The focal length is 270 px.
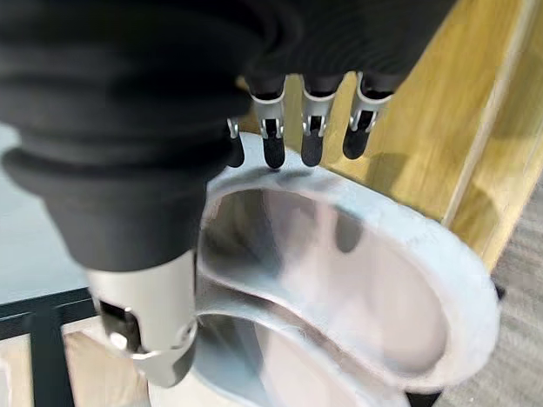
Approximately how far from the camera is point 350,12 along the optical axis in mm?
48

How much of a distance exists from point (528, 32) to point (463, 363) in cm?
14.6

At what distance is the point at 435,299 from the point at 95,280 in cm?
14.2

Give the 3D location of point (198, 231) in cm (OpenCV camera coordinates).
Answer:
(-1.8, 0.7, 6.6)

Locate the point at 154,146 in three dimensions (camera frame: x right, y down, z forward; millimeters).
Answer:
(-20, -10, 48)

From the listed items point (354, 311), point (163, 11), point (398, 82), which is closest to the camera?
point (163, 11)

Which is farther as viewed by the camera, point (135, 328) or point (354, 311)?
point (354, 311)

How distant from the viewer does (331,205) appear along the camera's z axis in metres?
0.14

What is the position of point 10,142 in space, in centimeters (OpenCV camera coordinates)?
(-18.0, -4.2, 18.2)

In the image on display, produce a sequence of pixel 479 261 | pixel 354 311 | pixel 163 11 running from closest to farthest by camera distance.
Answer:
pixel 163 11 < pixel 479 261 < pixel 354 311

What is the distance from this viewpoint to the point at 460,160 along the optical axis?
0.14m

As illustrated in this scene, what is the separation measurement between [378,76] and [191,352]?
0.307ft

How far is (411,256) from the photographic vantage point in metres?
0.13

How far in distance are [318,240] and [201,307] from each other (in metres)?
0.08

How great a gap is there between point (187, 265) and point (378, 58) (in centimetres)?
6.4

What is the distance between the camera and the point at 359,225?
0.14 meters

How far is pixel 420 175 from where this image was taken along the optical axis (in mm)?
154

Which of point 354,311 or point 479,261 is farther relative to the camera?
point 354,311

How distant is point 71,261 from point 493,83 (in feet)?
1.01

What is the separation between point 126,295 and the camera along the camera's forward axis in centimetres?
5.8

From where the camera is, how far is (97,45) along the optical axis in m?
0.04

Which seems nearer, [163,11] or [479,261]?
[163,11]

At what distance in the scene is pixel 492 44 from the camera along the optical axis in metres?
0.13
